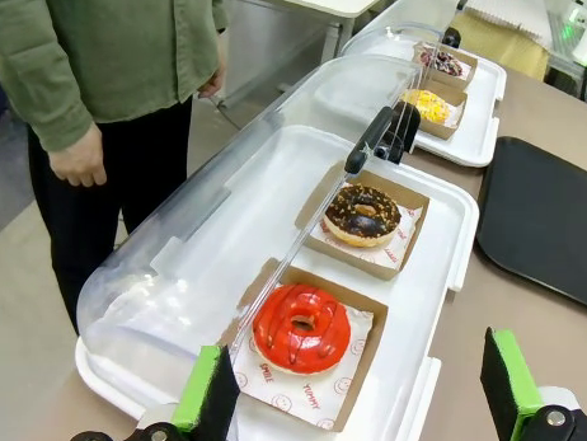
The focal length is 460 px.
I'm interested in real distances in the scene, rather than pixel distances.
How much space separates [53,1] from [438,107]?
0.64 metres

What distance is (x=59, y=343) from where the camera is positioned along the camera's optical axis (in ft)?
4.01

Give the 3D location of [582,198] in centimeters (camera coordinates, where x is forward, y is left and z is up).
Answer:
(67.7, -49.0, 3.5)

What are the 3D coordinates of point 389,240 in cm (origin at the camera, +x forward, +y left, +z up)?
(53.7, -11.3, -2.4)

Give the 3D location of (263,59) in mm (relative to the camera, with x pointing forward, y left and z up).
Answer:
(2394, 169, 873)

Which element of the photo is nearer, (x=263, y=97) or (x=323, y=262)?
(x=323, y=262)

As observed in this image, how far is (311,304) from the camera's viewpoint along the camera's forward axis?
433mm

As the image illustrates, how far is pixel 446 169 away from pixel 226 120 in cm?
163.8

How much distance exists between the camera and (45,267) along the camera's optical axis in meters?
1.40

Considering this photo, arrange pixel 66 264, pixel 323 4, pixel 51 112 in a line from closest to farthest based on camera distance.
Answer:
pixel 51 112
pixel 66 264
pixel 323 4

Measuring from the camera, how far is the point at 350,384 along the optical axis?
41.0cm

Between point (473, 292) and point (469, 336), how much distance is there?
0.06m

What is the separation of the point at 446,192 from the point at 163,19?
492 mm

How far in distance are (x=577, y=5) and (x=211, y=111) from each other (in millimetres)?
1965

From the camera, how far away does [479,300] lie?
50.7cm

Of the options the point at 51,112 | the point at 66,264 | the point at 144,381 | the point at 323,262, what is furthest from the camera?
the point at 66,264

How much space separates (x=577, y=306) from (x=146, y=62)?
28.23 inches

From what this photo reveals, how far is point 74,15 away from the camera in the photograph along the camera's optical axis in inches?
21.55

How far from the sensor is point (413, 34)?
637mm

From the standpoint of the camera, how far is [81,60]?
604mm

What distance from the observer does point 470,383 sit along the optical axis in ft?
1.40

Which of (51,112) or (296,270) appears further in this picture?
(51,112)

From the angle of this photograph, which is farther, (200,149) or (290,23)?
(290,23)
